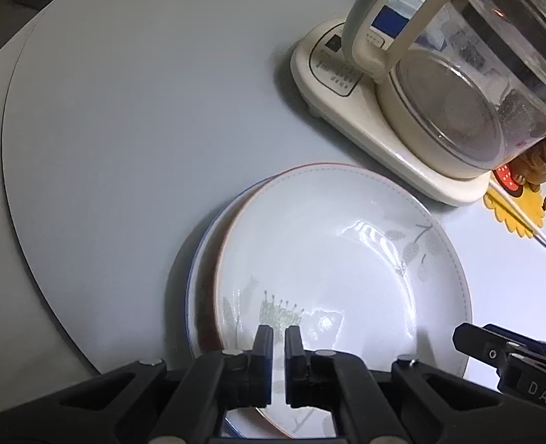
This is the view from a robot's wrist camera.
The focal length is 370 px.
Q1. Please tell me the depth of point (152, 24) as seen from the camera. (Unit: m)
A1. 0.333 m

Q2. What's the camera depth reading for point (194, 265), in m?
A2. 0.211 m

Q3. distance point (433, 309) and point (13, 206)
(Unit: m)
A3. 0.315 m

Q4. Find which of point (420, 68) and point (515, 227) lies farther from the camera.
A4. Point (515, 227)

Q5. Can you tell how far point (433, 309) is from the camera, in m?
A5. 0.255 m

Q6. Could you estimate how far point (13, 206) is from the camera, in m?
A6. 0.222 m

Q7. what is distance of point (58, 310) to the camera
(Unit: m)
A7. 0.208 m

